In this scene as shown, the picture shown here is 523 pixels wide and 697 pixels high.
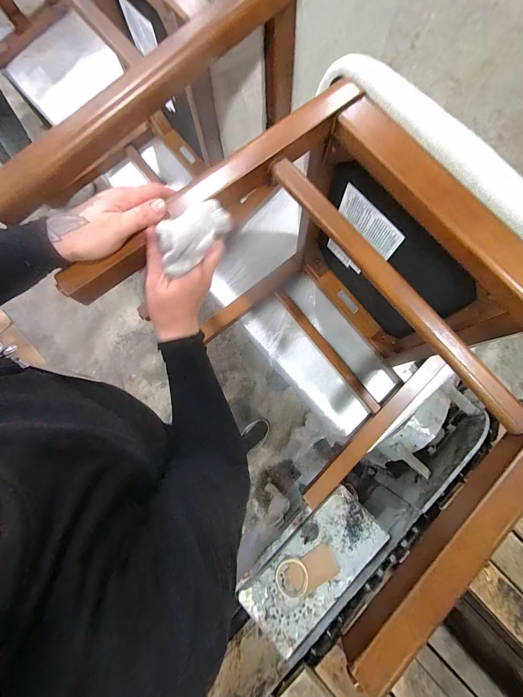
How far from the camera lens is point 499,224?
316 millimetres

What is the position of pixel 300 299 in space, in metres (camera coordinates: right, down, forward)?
(0.101, -0.128, 0.743)

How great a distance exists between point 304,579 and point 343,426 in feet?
1.412

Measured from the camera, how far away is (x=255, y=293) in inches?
29.16

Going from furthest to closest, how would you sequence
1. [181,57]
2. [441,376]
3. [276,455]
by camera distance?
[276,455]
[441,376]
[181,57]

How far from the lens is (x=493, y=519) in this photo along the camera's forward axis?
26.2 centimetres

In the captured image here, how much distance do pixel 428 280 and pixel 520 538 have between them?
77.7 centimetres

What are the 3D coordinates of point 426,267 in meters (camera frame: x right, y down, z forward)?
(0.261, -0.128, 0.450)

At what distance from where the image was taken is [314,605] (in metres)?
0.754

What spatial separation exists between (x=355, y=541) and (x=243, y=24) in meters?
1.095

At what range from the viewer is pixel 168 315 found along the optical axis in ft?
1.108

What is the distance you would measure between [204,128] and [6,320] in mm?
1522

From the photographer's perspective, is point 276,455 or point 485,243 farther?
point 276,455

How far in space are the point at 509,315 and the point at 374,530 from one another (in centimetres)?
68.4

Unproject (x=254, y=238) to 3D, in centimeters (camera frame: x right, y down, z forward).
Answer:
(-2.0, -31.7, 82.0)

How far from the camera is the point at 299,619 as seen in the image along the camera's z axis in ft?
2.402

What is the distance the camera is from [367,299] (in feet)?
2.308

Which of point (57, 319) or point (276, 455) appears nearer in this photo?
point (276, 455)

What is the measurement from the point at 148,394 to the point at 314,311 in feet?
3.313

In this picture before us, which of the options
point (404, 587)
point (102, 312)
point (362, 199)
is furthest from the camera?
point (102, 312)

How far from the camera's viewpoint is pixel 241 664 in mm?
849

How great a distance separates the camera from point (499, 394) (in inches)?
11.17

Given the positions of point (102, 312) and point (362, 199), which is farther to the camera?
point (102, 312)
